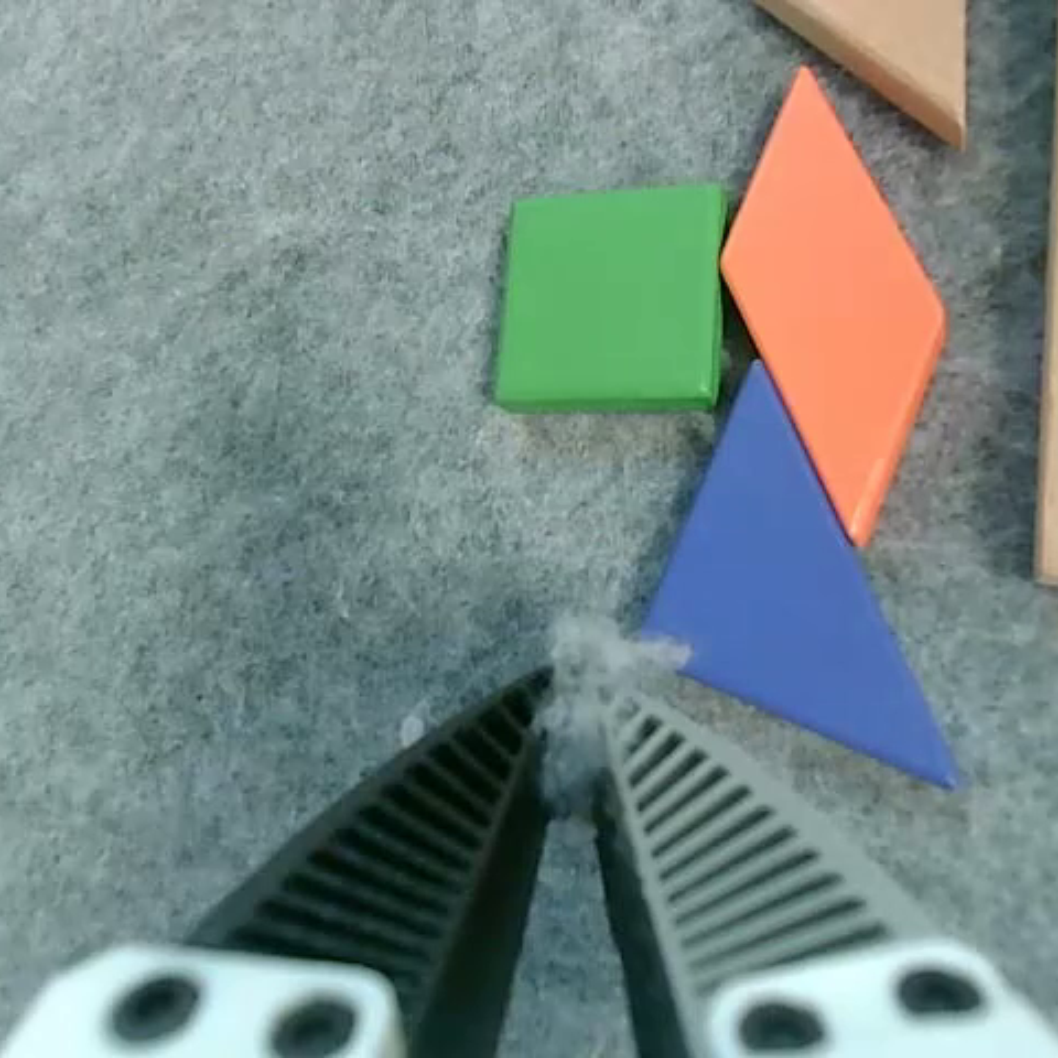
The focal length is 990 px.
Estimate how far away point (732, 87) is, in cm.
16.7
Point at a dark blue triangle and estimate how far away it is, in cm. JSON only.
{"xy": [785, 598], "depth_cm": 13.8}
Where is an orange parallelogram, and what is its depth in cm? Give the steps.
Pixel: (838, 333)
Endpoints: (754, 345), (920, 264)
Apparent size = √((920 − 754)² + (345 − 264)²) = 185 px
Physical size ≈ 2.5 cm
Distance from the camera = focal length × physical size / apparent size = 990 × 2.5 / 185 = 13.4 cm
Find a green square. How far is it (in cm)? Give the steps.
Pixel: (611, 300)
Endpoints: (609, 190), (609, 411)
Apparent size = 411 − 190 = 221 px
Physical size ≈ 3.6 cm
Distance from the camera = focal length × physical size / apparent size = 990 × 3.6 / 221 = 16.1 cm
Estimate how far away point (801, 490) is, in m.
0.140
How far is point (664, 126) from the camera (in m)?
0.170
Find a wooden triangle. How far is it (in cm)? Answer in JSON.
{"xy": [893, 54], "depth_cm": 14.8}
